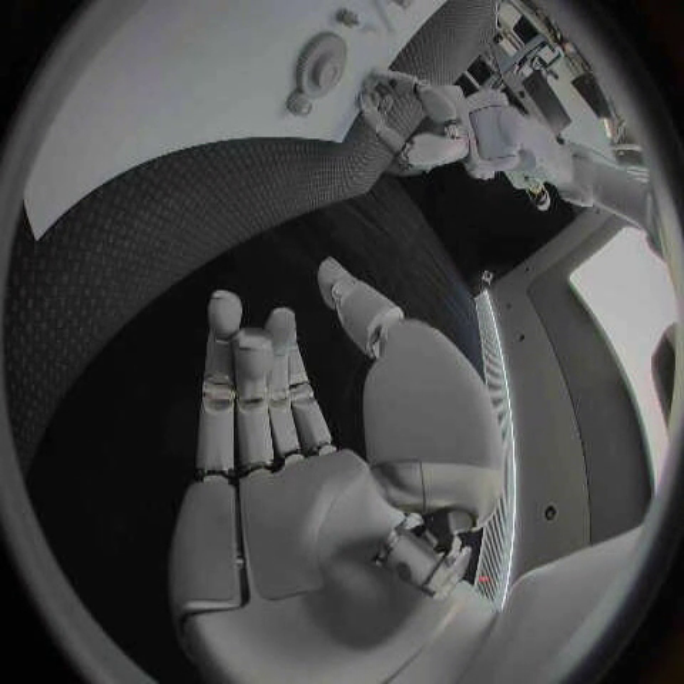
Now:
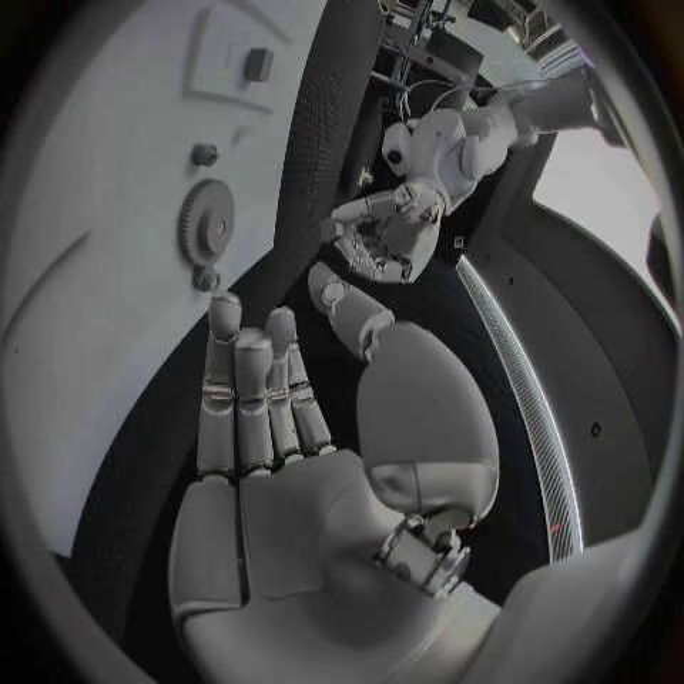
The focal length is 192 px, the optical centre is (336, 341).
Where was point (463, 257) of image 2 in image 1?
[486, 293]
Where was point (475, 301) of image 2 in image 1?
[482, 337]
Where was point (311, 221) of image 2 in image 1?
[373, 156]
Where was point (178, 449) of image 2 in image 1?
[192, 250]
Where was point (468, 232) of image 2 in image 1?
[498, 274]
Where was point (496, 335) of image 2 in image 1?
[490, 378]
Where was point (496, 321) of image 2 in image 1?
[495, 366]
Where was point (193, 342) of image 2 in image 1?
[256, 154]
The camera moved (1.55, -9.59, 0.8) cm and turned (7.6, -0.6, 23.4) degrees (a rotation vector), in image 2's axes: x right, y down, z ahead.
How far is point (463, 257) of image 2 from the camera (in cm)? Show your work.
Same point in image 1: (486, 293)
Lens distortion: too large to triangulate
Estimated depth ≈ 215.6 cm
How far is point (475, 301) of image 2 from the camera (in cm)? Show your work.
Same point in image 1: (482, 337)
Lens distortion: too large to triangulate
Estimated depth ≈ 184.5 cm
